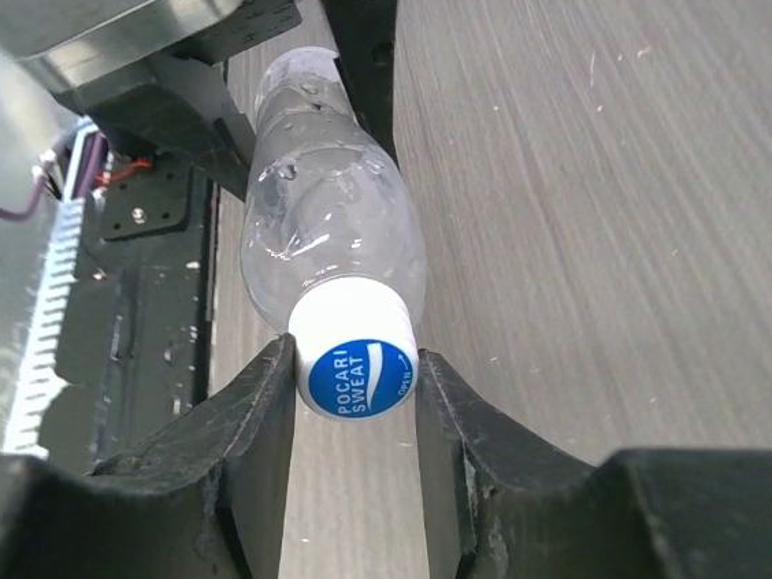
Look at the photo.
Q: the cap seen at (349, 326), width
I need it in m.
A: 0.03 m
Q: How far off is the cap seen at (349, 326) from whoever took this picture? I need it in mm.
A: 137 mm
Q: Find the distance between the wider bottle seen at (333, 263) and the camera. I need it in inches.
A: 6 in
